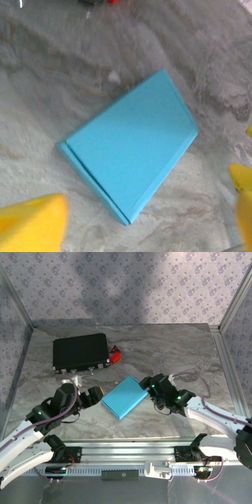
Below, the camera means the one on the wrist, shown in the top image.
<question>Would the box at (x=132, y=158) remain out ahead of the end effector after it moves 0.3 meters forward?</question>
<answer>no</answer>
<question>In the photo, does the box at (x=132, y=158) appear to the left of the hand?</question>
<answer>yes</answer>
